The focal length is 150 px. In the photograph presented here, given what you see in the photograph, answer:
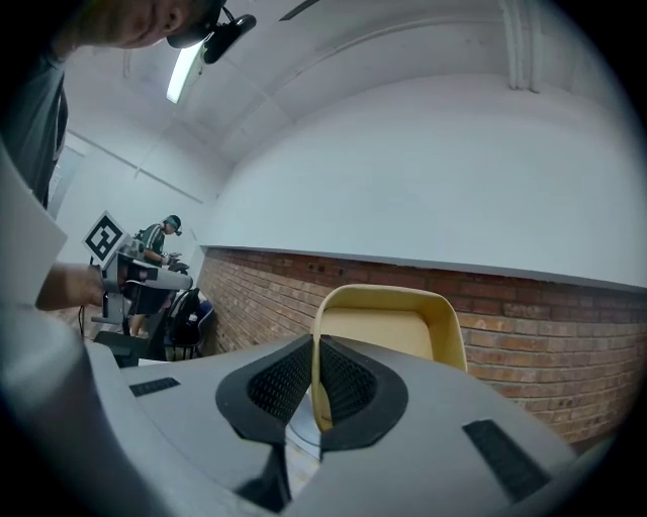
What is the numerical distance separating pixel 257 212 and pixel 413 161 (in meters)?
1.128

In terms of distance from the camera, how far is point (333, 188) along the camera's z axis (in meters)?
0.784

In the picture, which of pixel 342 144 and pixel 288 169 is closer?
pixel 342 144

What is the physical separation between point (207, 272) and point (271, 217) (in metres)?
1.580

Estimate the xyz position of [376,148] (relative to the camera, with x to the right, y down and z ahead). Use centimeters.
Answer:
(30.9, -60.1, 71.3)

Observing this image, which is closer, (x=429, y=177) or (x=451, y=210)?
(x=451, y=210)

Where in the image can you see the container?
(389,334)

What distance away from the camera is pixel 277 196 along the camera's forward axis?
107.3cm

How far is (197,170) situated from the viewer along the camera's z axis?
6.411 ft

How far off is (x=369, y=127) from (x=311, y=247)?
0.897 meters

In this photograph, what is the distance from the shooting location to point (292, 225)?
0.857 m

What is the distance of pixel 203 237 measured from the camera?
201.3cm

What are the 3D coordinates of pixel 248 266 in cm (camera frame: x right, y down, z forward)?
(-63.7, 7.8, 126.0)

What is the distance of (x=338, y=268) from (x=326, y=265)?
77 mm

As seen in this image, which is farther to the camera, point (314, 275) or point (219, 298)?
point (219, 298)

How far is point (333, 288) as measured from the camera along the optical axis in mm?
751

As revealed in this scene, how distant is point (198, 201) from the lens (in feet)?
6.733

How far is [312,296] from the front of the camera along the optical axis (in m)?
0.800
